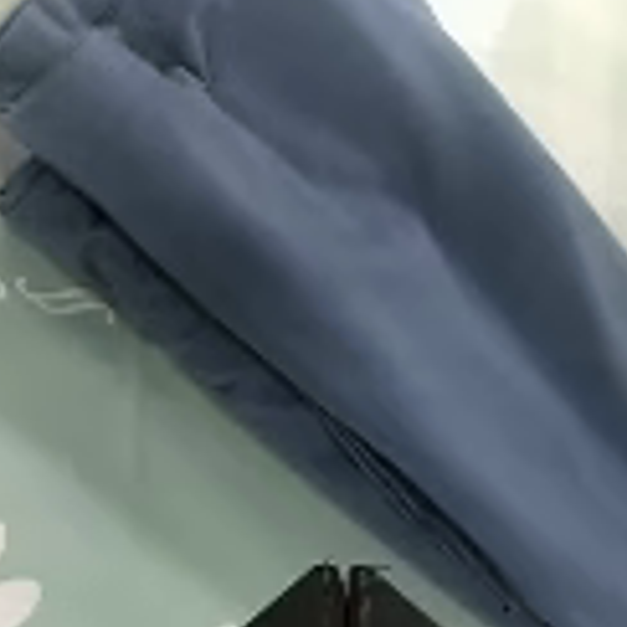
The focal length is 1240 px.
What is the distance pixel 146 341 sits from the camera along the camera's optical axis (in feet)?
1.25

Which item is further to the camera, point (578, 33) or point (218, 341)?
point (578, 33)

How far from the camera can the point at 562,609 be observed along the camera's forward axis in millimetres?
461

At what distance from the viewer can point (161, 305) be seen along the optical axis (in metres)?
0.39

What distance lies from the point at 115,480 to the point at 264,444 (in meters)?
0.06

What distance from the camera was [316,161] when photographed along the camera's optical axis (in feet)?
1.37

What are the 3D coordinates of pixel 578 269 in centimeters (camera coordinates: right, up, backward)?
(10.0, 1.7, -46.5)

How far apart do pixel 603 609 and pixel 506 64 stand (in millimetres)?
224

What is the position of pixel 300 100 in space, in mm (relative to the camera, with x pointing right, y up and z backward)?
(-4, 70, -414)

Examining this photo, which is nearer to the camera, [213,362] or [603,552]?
[213,362]

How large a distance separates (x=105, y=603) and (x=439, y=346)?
15.2 cm

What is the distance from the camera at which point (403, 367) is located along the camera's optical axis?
0.42 m

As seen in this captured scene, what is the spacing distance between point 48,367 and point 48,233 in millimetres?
39

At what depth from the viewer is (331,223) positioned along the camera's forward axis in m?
0.41

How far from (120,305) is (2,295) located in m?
0.04

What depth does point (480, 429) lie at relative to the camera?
44.2 centimetres

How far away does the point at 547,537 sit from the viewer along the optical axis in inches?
17.86

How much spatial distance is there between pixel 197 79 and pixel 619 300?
0.20 meters

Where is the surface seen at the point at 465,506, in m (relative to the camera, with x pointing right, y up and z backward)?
(0.054, -0.068, -0.433)

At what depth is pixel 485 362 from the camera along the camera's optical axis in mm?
453
